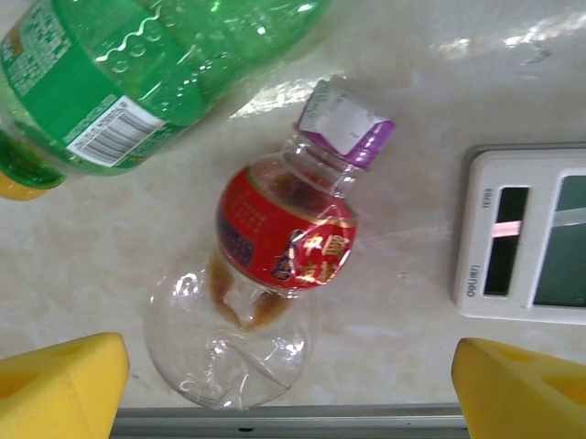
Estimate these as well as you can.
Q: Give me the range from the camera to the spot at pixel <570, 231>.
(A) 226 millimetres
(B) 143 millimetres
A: (B) 143 millimetres
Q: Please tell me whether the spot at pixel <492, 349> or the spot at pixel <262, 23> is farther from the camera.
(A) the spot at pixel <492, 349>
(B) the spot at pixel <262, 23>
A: (B) the spot at pixel <262, 23>
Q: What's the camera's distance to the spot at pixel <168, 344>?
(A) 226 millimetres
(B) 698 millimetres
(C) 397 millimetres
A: (A) 226 millimetres
